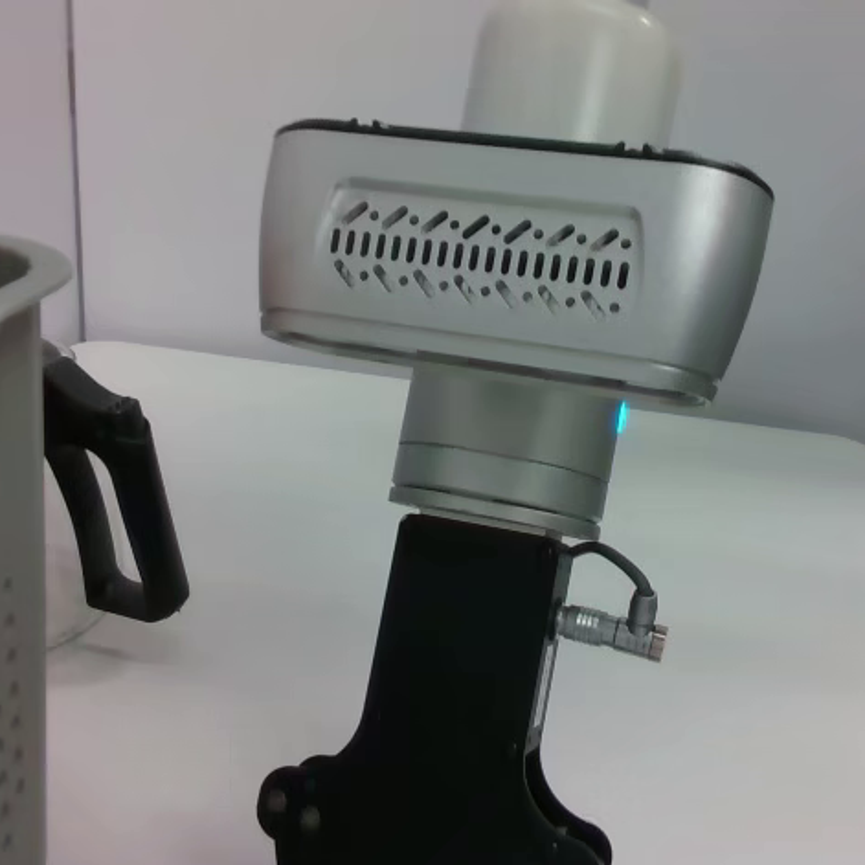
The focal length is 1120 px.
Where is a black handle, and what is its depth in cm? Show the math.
Location: (103, 423)
Edges: (80, 368), (141, 620)
Apparent span = sqrt((141 - 80)**2 + (620 - 368)**2) = 259 px
Physical span ~ 10.4 cm
Depth = focal length * physical span / apparent span = 1120 * 10.4 / 259 = 45.0 cm
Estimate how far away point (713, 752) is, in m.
0.446
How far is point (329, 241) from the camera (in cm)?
23.0
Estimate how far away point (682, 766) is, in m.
0.435
